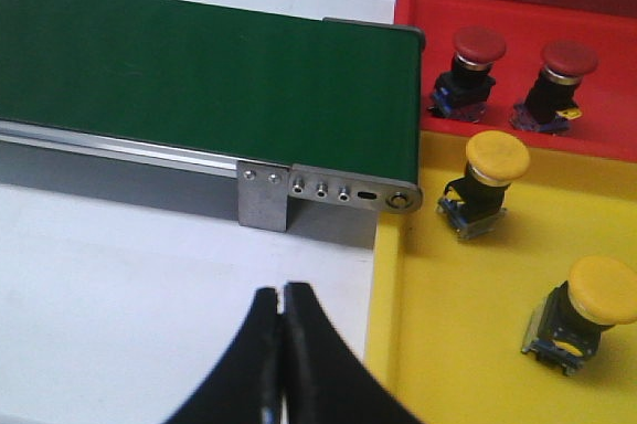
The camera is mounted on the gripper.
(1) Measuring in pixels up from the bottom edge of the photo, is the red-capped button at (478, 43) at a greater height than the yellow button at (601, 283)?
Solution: yes
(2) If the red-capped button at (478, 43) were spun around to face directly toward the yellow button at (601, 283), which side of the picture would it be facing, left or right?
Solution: right
